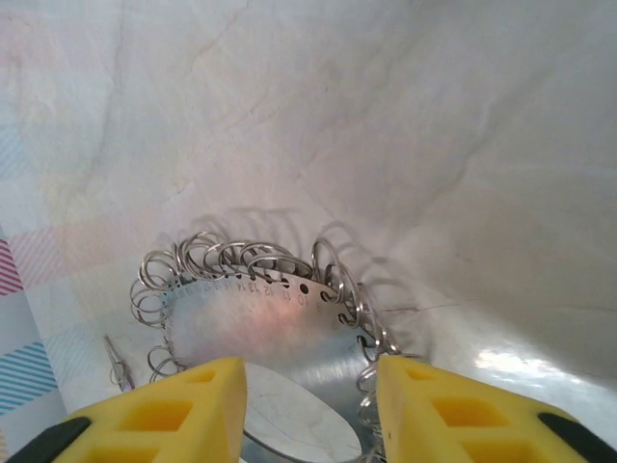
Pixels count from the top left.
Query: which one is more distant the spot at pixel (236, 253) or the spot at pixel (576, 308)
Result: The spot at pixel (236, 253)
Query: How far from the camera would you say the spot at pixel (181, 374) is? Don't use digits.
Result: Eighty millimetres
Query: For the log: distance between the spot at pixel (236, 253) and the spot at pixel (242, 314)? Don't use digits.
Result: Thirty-one millimetres
